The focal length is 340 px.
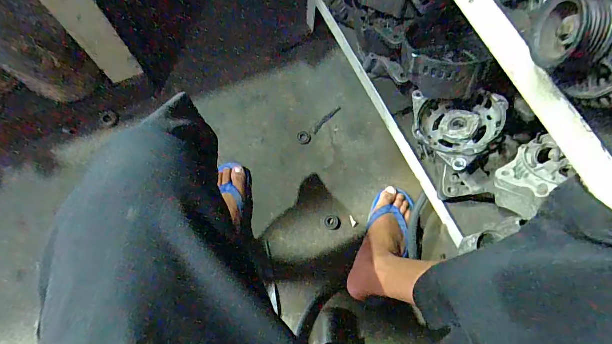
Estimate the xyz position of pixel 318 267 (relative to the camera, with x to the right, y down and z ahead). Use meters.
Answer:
(0.027, 0.203, 0.726)

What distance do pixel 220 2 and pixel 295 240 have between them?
57.6 cm

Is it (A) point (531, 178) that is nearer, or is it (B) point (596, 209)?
(B) point (596, 209)

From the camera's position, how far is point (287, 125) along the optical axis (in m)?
0.821

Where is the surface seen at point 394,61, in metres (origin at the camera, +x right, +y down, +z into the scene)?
(0.167, -0.209, 0.647)

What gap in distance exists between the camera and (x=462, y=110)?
23.31 inches

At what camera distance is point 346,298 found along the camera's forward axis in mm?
694

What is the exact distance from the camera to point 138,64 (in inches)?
28.45

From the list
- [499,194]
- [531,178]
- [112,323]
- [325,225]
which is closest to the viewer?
[112,323]

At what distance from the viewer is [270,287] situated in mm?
695

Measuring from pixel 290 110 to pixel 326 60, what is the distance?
18.3 centimetres

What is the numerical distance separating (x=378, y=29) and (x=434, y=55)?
0.362ft

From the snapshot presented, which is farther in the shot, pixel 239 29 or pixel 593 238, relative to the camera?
pixel 239 29

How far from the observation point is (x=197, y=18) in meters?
0.785

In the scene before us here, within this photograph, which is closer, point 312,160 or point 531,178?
point 531,178

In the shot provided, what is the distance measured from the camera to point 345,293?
70.4cm

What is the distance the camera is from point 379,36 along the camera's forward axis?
621 millimetres

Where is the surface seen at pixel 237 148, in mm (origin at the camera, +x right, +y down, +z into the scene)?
(-160, -55, 791)

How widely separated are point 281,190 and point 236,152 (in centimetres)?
13.7

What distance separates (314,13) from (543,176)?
0.657 m

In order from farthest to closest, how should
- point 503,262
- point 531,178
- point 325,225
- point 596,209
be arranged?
point 325,225
point 531,178
point 503,262
point 596,209

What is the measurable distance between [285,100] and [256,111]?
0.251 feet

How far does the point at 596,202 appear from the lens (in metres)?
0.334
